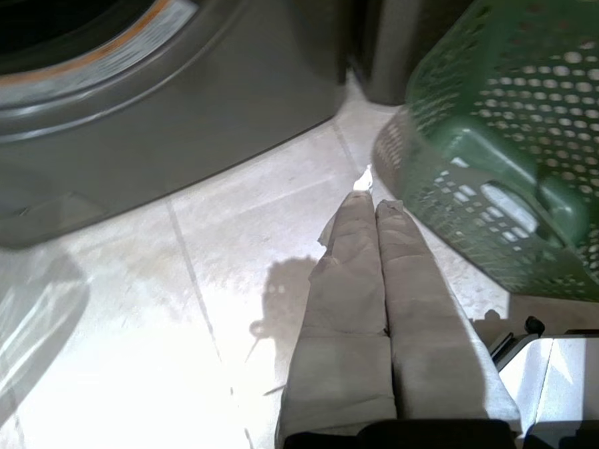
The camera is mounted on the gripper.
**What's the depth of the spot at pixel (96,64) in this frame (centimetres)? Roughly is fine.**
49 centimetres.

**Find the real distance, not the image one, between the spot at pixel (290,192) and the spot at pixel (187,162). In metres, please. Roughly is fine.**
0.18 metres.

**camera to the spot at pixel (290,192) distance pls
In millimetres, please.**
785 millimetres.

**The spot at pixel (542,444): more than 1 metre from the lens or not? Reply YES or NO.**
NO.

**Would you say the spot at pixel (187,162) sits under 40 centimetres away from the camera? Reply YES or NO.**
NO.

